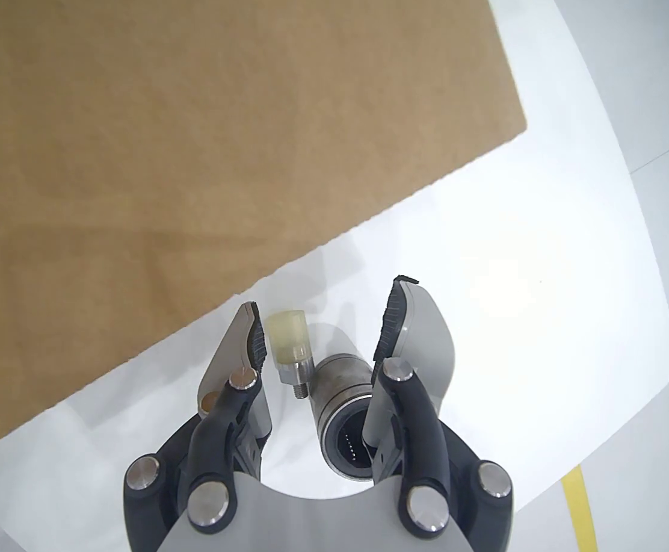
depth from camera for the small cream-capped stud at (286,341)
In millimeters, please. No need to be exact. Use a full sentence.
Answer: The camera is separated from the small cream-capped stud at (286,341) by 188 mm.
Find the distance between the spot at (30,434) and the camera. In millimeters, please. No need to be exact. Use a full sentence.
Answer: In this image, the depth of the spot at (30,434) is roughly 177 mm.
Is the spot at (92,468) more than 78 mm from where the picture was taken? (Y/N)
Answer: Y
